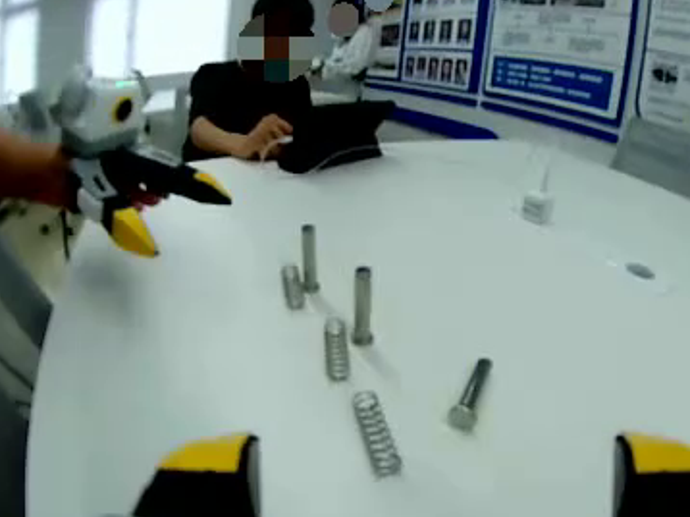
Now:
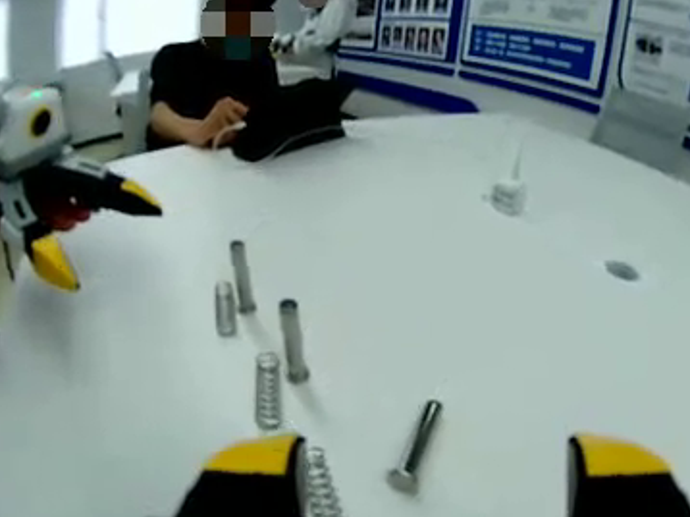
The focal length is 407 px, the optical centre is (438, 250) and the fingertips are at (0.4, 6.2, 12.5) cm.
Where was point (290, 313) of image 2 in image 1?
[364, 280]
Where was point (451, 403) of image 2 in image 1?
[499, 363]
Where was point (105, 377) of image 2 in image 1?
[173, 340]
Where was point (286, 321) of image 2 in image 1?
[359, 287]
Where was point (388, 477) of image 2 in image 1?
[448, 414]
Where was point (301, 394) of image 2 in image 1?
[366, 354]
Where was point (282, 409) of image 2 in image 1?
[349, 366]
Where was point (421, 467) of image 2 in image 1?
[477, 407]
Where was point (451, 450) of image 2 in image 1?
[500, 397]
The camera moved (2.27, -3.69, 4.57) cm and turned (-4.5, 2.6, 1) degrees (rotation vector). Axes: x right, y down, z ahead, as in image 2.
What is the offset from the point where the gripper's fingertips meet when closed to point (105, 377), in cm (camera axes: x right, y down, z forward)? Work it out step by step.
In image 1: (173, 340)
Lens distortion: too large to triangulate
Depth: about 19.8 cm
Right of the camera: about -22.8 cm
Down from the camera: about 8.6 cm
Offset = (right, down, depth) - fingertips = (-22.8, 8.6, 19.8) - (0.4, 6.2, 12.5) = (-23.2, 2.4, 7.3) cm
Would closing now pinch that exact spot? no
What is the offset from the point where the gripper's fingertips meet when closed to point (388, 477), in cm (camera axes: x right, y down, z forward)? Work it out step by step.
In image 1: (448, 414)
Lens distortion: too large to triangulate
Depth: about 18.0 cm
Right of the camera: about -2.5 cm
Down from the camera: about 11.3 cm
Offset = (right, down, depth) - fingertips = (-2.5, 11.3, 18.0) - (0.4, 6.2, 12.5) = (-2.9, 5.1, 5.5) cm
Would closing now pinch that exact spot? no
